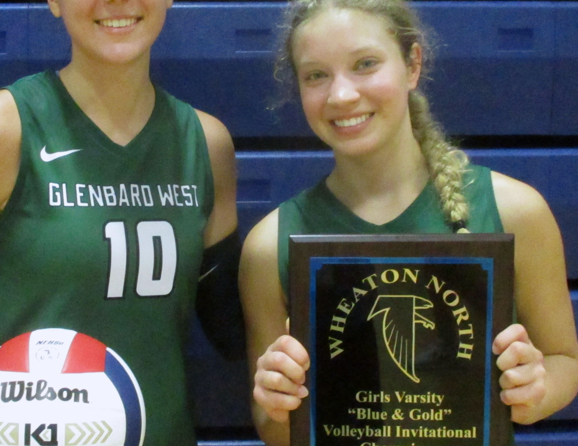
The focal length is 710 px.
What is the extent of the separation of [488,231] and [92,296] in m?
0.69

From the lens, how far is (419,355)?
1.17m

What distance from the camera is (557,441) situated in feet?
6.28

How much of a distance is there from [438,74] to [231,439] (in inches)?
42.6

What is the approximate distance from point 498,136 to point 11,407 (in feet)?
4.50

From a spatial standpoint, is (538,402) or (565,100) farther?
(565,100)

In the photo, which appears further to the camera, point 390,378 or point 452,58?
point 452,58

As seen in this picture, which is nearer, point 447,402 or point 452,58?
point 447,402

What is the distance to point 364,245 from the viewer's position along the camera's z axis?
3.73 feet

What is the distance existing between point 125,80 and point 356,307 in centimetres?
60

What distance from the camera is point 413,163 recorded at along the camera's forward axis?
1326mm

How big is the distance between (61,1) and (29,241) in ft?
1.44

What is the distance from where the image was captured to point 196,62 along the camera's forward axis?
1.76 meters

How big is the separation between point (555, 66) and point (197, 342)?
3.78 feet

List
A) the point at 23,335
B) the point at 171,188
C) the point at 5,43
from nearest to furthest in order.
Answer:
the point at 23,335, the point at 171,188, the point at 5,43

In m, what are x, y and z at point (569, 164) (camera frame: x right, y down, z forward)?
(0.71, -0.15, 1.86)

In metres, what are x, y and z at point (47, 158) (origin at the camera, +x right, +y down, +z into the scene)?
(-0.43, -0.12, 1.24)

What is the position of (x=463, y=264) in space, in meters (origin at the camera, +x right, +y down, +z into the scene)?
(0.27, 0.07, 1.14)

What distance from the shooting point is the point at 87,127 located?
1.28m

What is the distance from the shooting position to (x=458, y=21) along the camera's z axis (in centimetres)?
180

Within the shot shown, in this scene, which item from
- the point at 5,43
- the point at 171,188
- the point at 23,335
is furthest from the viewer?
the point at 5,43

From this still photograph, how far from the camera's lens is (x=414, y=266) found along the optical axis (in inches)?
45.1

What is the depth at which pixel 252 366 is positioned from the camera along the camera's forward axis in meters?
1.37
